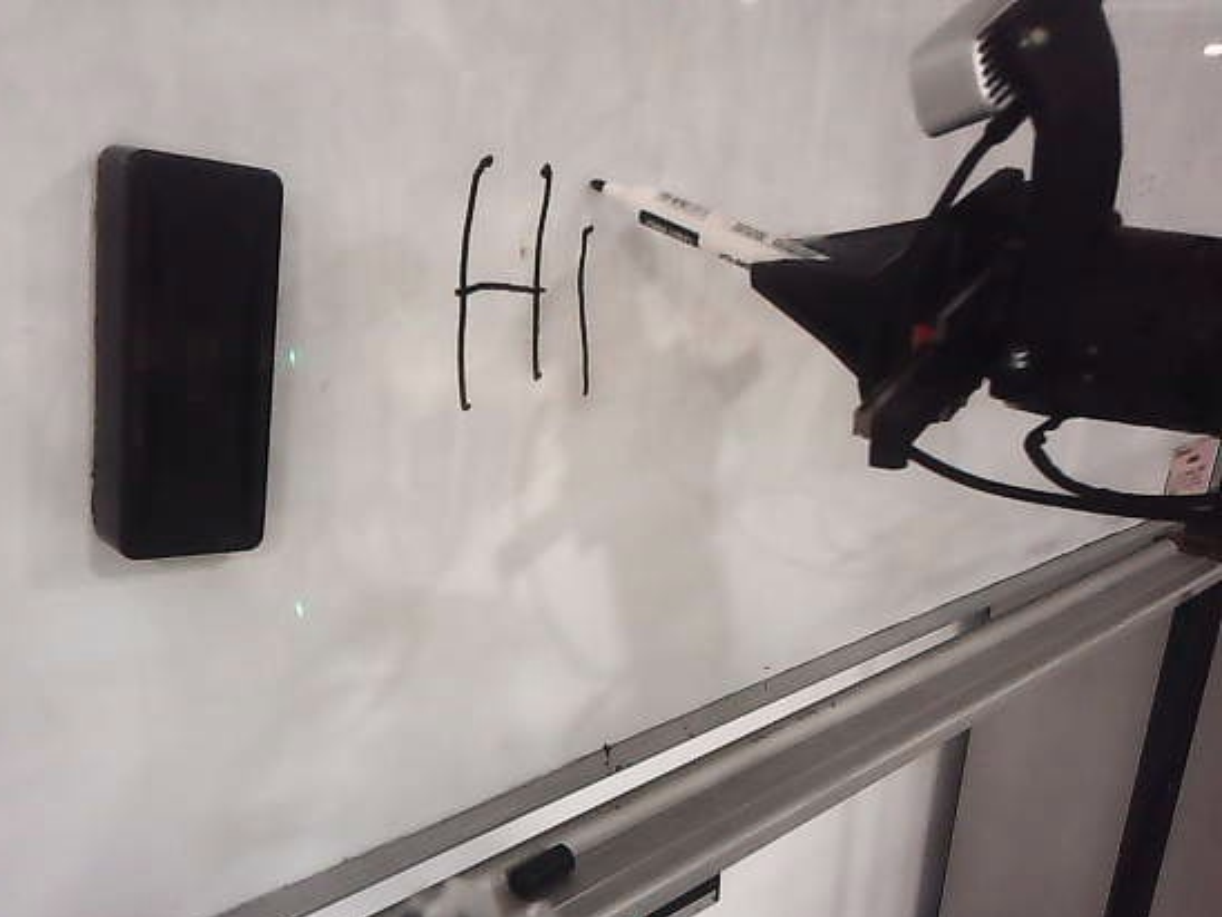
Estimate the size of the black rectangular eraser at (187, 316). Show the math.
Physical span ≈ 12.4 cm
Edges: (184, 555), (190, 158)
Apparent span = √((190 − 184)² + (555 − 158)²) = 397 px
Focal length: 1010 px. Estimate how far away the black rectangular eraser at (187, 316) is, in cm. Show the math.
Depth = focal length × physical span ÷ apparent span = 1010 × 12.4 ÷ 397 = 31.5 cm
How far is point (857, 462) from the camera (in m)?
0.613
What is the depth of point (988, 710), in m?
0.678
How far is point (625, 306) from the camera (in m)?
0.457
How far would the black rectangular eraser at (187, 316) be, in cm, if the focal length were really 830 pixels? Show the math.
Depth = focal length × physical span ÷ apparent span = 830 × 12.4 ÷ 397 = 25.9 cm
